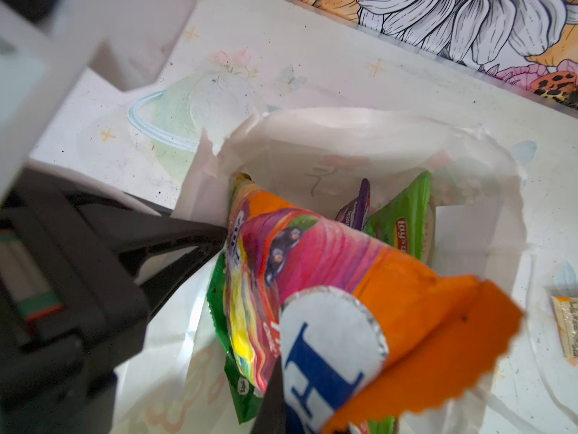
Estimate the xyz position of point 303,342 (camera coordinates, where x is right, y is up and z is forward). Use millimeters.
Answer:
(4, -32, 65)

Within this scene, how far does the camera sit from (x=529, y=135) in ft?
1.30

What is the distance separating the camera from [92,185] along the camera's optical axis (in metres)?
0.10

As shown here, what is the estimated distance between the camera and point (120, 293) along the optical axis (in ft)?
0.21

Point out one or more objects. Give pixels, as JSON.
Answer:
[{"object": "paper bag", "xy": [372, 123]}]

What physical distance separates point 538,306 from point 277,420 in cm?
48.9

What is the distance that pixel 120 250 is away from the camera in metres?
0.08

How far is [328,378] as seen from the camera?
0.06 metres

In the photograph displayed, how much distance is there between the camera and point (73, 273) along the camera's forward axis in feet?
0.21

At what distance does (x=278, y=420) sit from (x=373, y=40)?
528 mm

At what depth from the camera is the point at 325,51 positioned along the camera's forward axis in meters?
0.44

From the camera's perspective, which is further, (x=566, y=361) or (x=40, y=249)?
(x=566, y=361)

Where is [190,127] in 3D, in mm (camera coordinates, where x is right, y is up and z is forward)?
(-163, 138, 420)

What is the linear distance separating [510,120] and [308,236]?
0.51m

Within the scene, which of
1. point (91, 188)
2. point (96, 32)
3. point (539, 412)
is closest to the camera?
point (96, 32)

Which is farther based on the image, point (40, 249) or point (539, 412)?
point (539, 412)

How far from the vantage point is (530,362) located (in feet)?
1.10

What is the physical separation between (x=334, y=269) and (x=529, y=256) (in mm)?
467
